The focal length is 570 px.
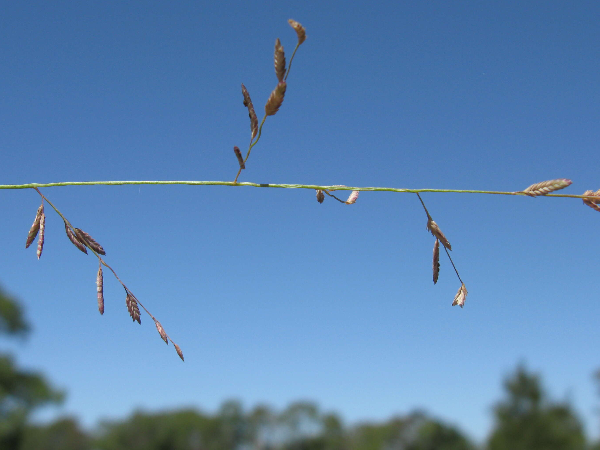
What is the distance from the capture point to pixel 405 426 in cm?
4403

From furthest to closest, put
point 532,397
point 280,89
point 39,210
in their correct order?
point 532,397, point 39,210, point 280,89

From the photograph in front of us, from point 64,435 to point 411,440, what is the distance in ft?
81.8

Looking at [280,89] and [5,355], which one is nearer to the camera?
[280,89]

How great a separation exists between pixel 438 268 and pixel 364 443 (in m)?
46.8

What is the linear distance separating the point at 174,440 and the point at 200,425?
90.3 inches

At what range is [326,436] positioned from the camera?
146ft

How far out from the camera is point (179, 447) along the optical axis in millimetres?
40308

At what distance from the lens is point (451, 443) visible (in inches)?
1711

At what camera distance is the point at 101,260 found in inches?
17.3

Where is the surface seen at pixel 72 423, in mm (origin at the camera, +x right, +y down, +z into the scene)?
(-13241, 11488, 33601)

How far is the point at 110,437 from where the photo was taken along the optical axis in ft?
125

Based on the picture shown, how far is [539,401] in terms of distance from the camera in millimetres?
11642

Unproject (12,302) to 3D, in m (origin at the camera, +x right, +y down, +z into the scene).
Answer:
(-10.43, 2.78, 20.61)

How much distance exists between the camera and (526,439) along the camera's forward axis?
11.3m

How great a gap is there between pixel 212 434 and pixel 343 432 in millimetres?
10220

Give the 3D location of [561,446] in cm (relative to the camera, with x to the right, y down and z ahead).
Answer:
(500, 422, 1124)

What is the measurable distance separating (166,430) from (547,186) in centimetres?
4243

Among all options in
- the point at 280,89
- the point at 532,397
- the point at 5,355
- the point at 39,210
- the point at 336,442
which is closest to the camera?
the point at 280,89

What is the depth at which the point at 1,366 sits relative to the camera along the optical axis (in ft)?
62.5

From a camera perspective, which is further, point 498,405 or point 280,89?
point 498,405

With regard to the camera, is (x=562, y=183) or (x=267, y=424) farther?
(x=267, y=424)

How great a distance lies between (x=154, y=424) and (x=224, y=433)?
20.3 feet
